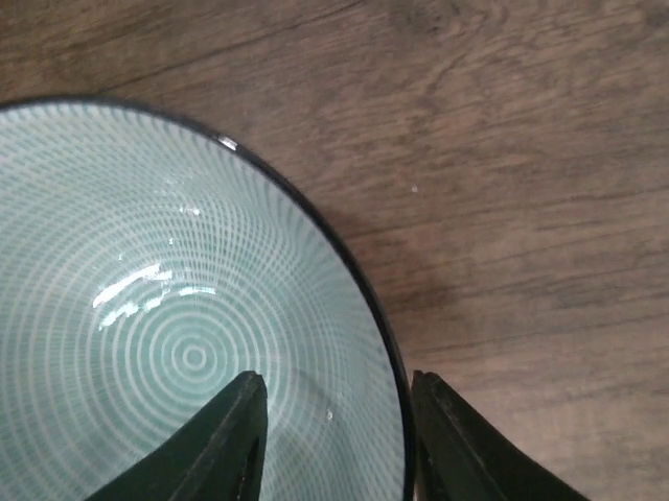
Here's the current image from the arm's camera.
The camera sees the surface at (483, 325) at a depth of 0.113 meters.
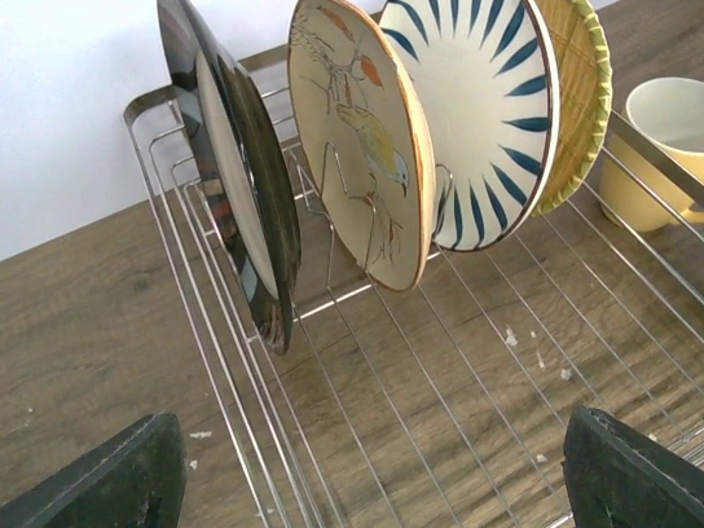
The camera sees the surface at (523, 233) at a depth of 0.424 meters.
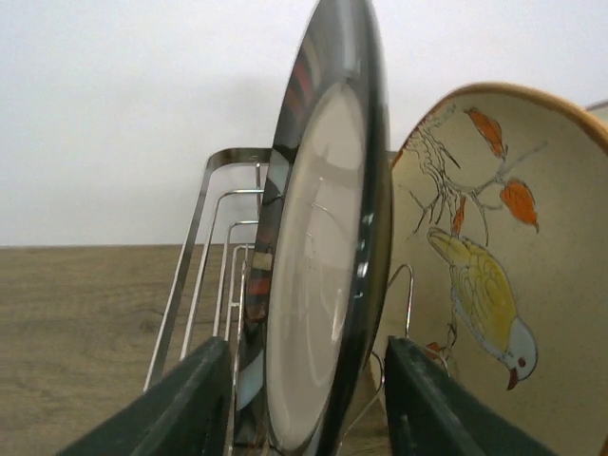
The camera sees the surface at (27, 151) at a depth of 0.280 meters.
